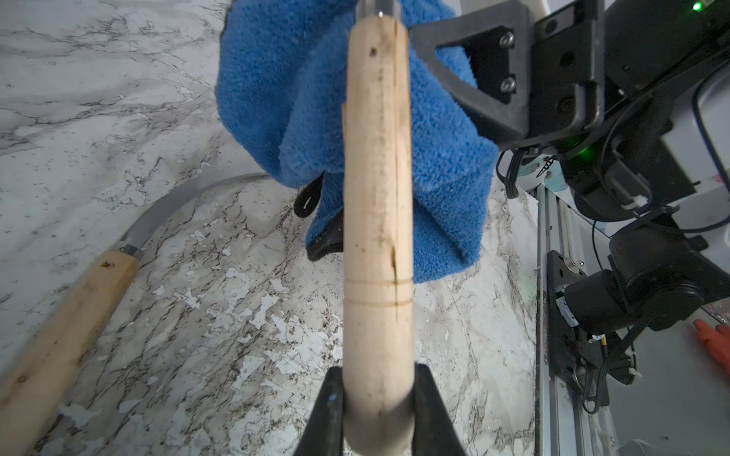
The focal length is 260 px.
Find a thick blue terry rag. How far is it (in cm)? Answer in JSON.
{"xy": [280, 91], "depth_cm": 11.9}
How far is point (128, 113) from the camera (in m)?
0.246
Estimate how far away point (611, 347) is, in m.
0.307
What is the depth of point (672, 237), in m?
0.242
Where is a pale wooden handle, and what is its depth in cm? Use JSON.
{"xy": [378, 366], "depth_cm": 6.3}
